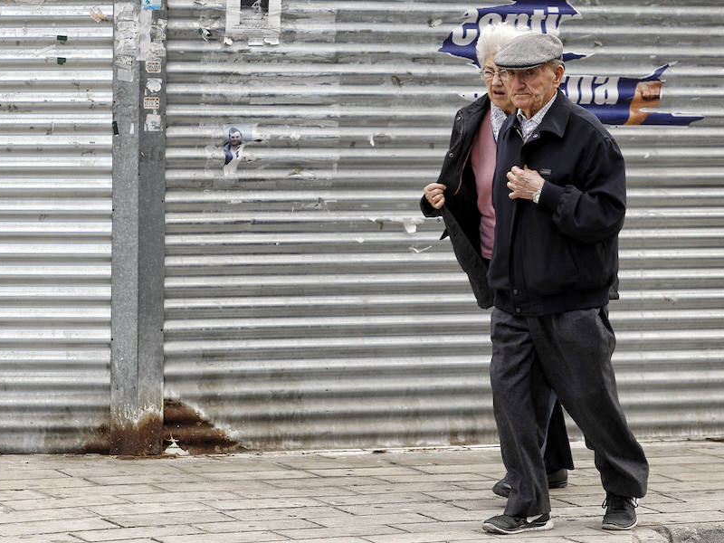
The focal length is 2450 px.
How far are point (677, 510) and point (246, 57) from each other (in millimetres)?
3672

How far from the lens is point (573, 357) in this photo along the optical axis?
32.3ft

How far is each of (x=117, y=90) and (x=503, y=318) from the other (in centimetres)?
317

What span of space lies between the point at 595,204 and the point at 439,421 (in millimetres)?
4087

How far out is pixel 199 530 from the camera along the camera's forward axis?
975cm

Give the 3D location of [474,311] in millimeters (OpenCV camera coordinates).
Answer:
(622, 222, 13519)

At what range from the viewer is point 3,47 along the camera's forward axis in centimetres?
1266

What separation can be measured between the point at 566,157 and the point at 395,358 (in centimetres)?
367

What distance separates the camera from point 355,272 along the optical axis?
13219 millimetres

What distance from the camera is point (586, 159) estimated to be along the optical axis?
385 inches

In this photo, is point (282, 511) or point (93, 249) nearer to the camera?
point (282, 511)

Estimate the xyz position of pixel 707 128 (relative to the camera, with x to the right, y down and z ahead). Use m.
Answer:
(1.96, -0.81, 13.91)

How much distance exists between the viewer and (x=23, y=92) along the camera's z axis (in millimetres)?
12669

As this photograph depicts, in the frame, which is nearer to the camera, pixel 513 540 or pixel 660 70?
pixel 513 540

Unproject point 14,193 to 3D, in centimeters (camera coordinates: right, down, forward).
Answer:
(-180, -40, 1268)

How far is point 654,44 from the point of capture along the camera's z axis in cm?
1375

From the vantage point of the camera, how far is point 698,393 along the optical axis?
13948mm

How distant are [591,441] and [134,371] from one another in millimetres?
3421

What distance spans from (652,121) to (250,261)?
2486 millimetres

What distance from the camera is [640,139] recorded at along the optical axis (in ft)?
45.2

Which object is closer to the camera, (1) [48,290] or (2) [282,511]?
(2) [282,511]
